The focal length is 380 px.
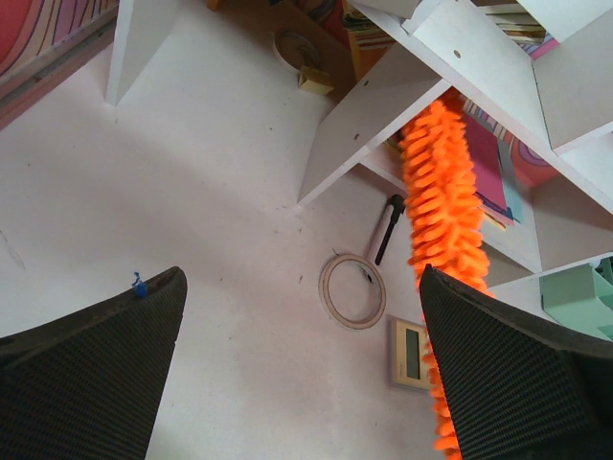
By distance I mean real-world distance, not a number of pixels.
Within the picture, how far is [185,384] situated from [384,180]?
1.356 ft

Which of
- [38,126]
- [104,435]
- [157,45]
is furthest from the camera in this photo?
[157,45]

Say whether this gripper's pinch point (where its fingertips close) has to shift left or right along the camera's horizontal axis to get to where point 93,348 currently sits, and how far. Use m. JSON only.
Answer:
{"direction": "left", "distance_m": 0.047}

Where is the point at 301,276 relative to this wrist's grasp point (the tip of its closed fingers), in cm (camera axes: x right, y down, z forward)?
(-0.5, 3.8, 29.7)

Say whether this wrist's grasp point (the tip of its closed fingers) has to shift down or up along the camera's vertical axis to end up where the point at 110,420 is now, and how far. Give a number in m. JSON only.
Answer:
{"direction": "down", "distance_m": 0.030}

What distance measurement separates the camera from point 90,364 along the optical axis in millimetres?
85

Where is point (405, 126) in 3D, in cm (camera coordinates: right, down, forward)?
(9.7, -10.1, 36.9)

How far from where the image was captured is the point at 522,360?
77 mm

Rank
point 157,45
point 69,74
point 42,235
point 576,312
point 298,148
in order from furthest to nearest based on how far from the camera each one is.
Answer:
1. point 576,312
2. point 298,148
3. point 157,45
4. point 69,74
5. point 42,235

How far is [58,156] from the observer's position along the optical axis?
35.6cm

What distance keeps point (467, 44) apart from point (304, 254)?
27.7cm

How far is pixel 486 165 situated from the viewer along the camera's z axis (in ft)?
1.696

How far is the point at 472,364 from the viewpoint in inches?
3.95

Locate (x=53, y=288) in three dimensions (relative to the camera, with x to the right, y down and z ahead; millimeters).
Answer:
(-213, 50, 312)

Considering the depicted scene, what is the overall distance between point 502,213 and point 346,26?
336 mm

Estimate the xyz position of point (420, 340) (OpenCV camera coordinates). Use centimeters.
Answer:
(14.8, 14.4, 48.6)

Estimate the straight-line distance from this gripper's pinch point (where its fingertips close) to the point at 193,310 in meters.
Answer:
0.250

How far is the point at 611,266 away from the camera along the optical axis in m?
0.714

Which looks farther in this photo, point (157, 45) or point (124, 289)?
point (157, 45)

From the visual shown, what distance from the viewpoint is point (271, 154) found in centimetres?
49.7

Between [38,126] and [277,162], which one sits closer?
[38,126]

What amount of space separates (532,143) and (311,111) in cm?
31.9

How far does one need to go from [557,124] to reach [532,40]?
127 mm

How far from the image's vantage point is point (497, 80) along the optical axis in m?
0.341

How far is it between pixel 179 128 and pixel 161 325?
36.2cm

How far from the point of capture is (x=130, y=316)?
103 millimetres

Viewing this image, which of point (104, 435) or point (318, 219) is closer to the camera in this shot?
point (104, 435)
